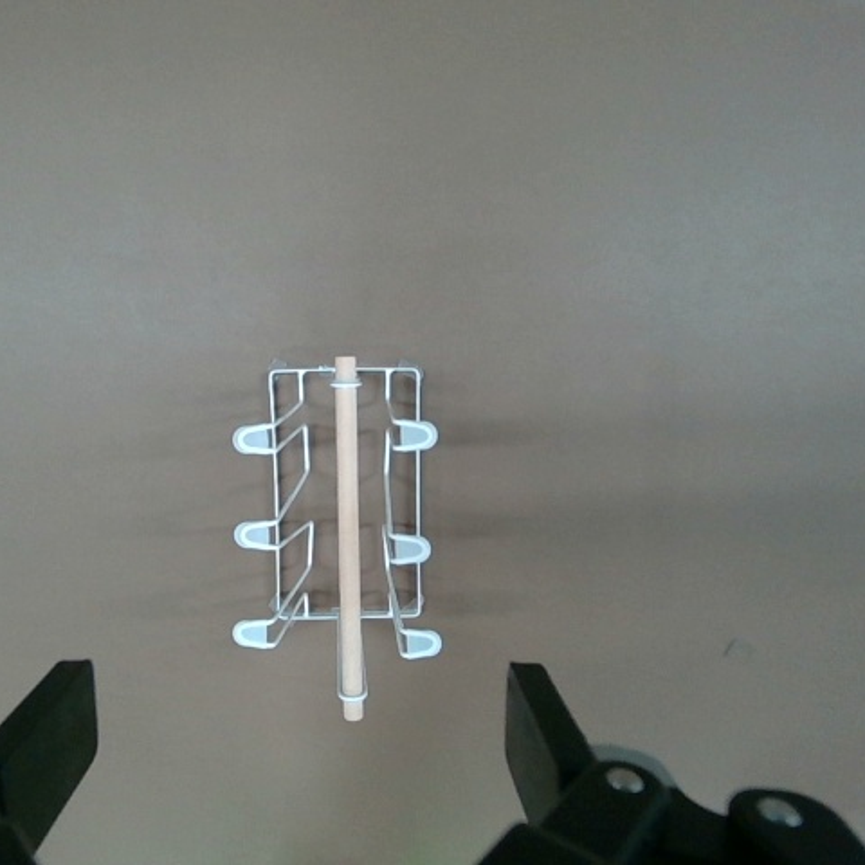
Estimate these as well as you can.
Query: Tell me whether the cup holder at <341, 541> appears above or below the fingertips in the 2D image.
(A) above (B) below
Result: A
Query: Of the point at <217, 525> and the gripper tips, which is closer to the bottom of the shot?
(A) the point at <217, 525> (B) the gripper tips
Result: B
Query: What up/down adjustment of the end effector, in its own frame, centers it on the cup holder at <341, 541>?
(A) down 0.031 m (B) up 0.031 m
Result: A
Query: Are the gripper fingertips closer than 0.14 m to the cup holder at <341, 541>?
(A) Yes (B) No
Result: B
